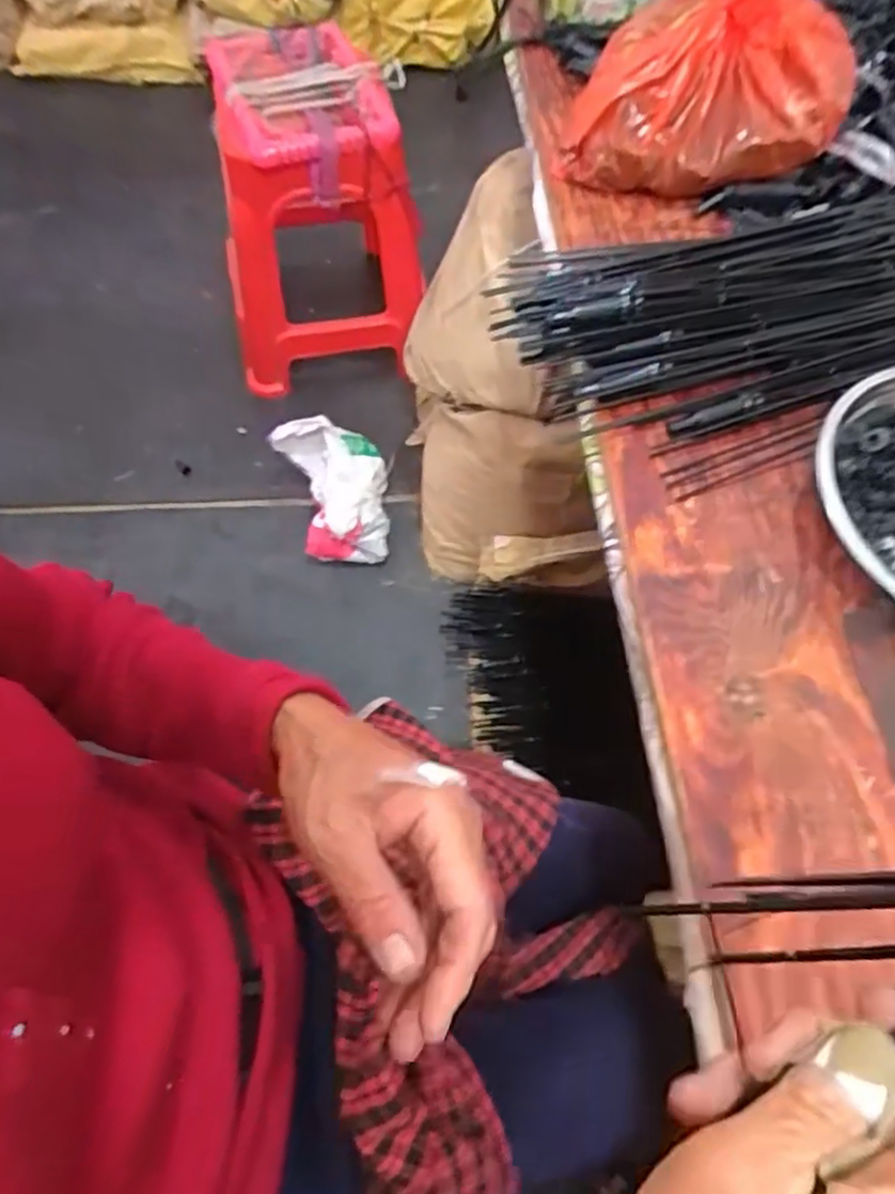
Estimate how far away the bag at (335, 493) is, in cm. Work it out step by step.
Endpoints: (315, 416), (364, 564)
Actual size ≈ 28.7 cm
Size in pixels = √((364 - 315)² + (564 - 416)²) = 156 px
Focal length ≈ 730 px
Distance = focal length × actual size / size in pixels = 730 × 28.7 / 156 = 134.3 cm
